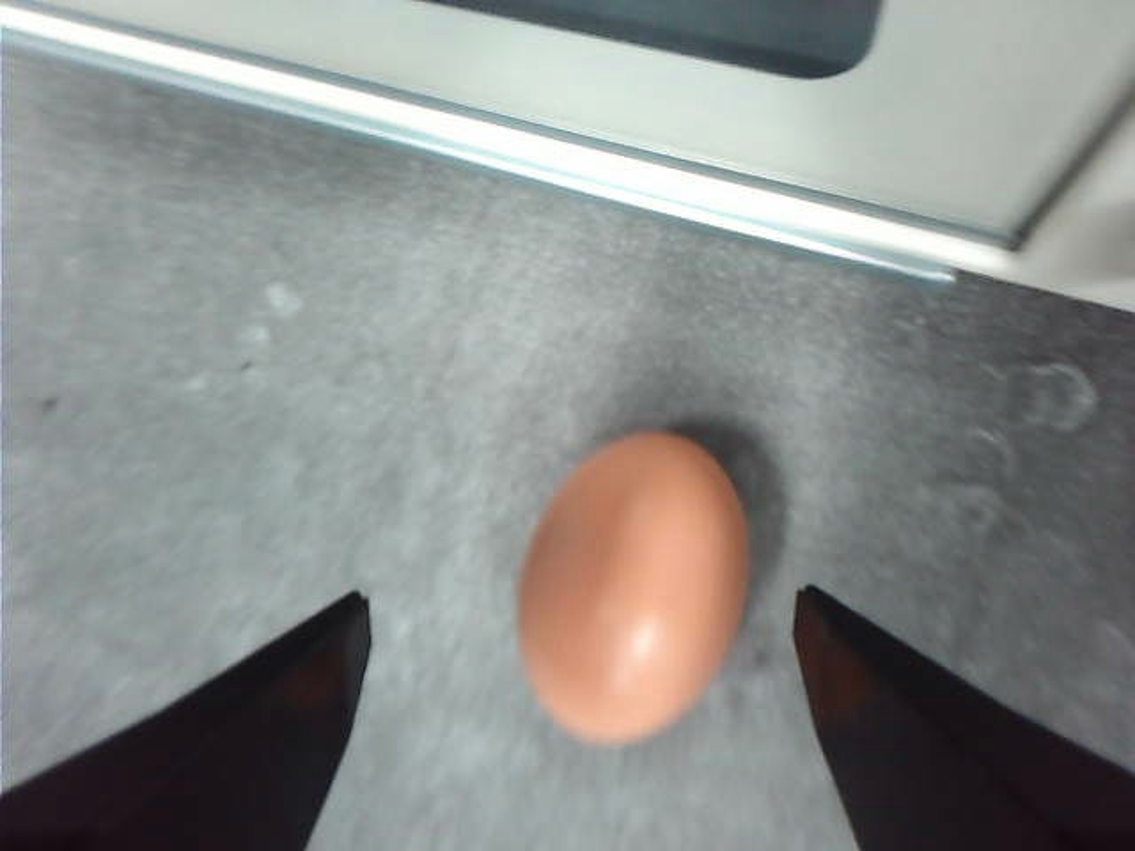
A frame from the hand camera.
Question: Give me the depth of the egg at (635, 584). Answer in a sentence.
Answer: It's roughly 146 millimeters from the lens.

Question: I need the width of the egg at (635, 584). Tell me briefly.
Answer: Around 43 millimeters across.

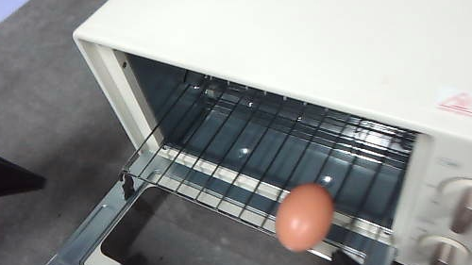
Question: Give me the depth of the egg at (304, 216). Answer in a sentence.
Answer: It's roughly 347 millimeters from the lens.

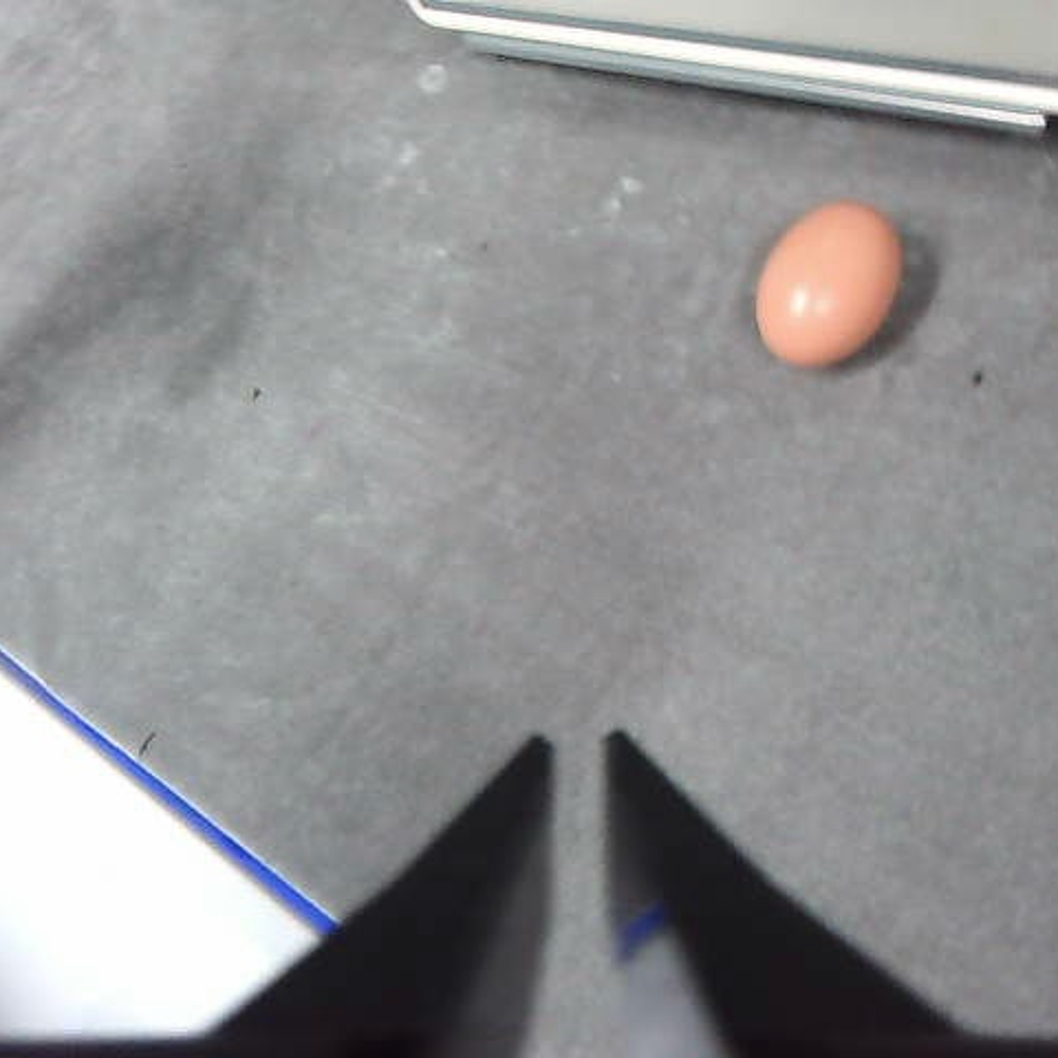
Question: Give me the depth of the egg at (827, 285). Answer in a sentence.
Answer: It's roughly 322 millimeters from the lens.

